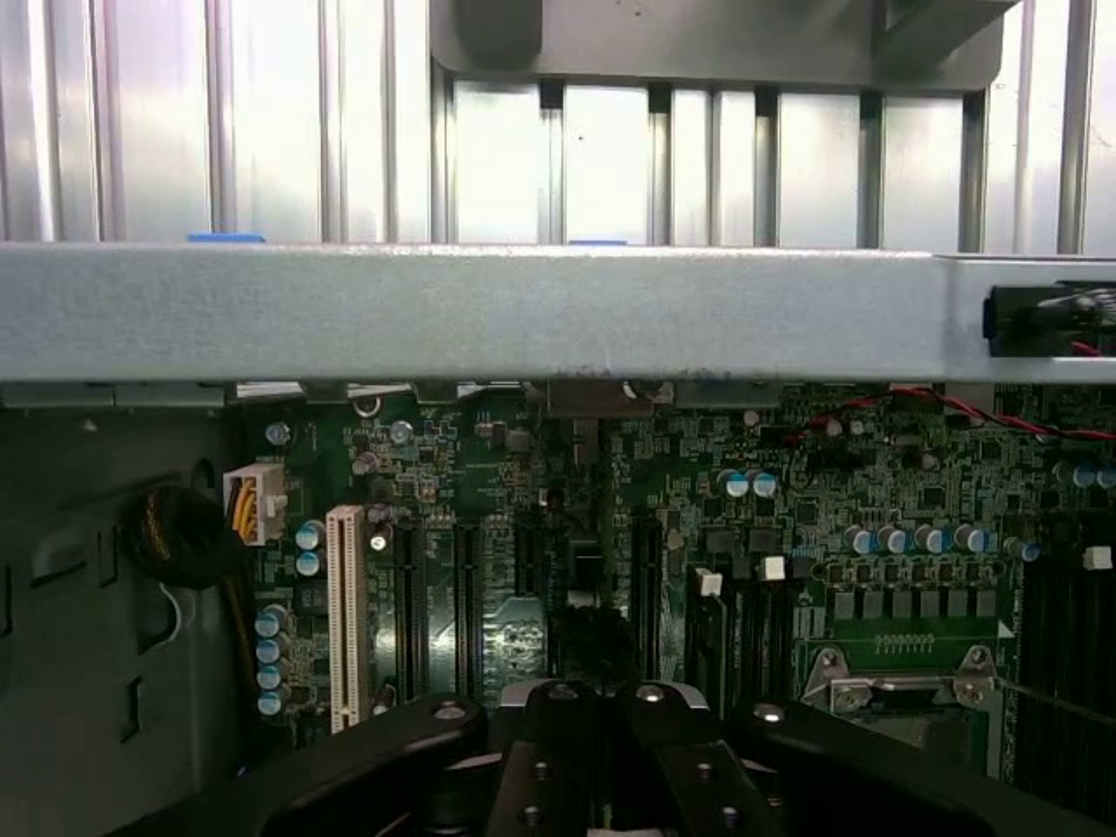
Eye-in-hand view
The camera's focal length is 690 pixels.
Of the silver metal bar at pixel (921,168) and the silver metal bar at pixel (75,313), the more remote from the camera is the silver metal bar at pixel (921,168).
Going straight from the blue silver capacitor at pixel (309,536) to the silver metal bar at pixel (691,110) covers 8.0 inches.
